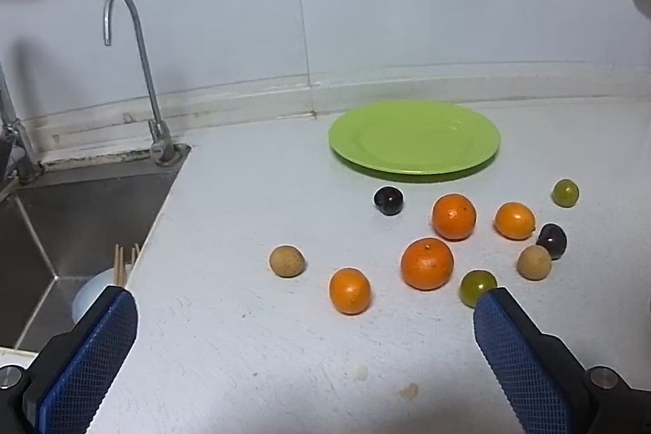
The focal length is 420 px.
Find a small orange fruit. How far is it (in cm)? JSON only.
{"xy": [428, 258], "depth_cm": 29.2}
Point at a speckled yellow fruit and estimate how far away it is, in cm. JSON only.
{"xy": [285, 261], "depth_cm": 32.7}
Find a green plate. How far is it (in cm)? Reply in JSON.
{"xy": [417, 139], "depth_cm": 52.6}
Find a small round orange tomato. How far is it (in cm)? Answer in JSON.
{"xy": [514, 219], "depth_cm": 32.8}
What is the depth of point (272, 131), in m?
0.607
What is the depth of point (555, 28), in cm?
58.8
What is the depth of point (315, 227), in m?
0.393
